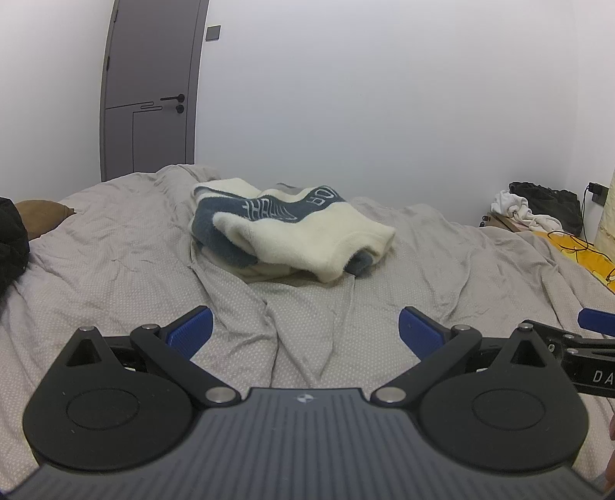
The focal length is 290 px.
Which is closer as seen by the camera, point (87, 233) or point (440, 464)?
point (440, 464)

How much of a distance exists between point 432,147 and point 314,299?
1.05 m

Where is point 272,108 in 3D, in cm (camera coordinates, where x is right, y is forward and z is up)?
(-16.5, 125.1, 65.9)

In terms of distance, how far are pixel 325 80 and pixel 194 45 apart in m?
0.75

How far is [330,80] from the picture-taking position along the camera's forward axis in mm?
1135

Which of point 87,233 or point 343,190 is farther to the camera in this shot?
point 343,190

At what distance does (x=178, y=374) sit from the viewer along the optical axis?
2.47 inches

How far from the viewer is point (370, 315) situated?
0.42 metres

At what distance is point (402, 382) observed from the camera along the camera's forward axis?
0.198 feet

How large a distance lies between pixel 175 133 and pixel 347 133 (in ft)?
3.12

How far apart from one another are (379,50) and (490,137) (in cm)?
62.7

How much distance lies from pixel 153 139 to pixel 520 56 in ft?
6.57

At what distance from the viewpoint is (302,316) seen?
39.9cm

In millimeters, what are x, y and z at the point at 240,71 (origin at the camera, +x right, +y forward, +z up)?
(-324, 1198, 856)

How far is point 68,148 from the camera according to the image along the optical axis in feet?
4.15

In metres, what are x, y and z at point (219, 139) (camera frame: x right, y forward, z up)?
(-0.447, 1.377, 0.560)

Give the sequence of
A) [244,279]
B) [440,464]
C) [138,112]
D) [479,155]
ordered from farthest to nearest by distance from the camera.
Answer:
[138,112] > [479,155] > [244,279] > [440,464]

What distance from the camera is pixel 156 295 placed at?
420mm

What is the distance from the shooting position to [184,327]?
10.0cm

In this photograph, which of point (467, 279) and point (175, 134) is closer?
point (467, 279)

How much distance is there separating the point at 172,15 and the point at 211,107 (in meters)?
0.69

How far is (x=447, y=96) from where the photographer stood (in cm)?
104.3

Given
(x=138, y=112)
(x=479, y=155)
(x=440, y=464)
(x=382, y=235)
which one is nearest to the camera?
(x=440, y=464)
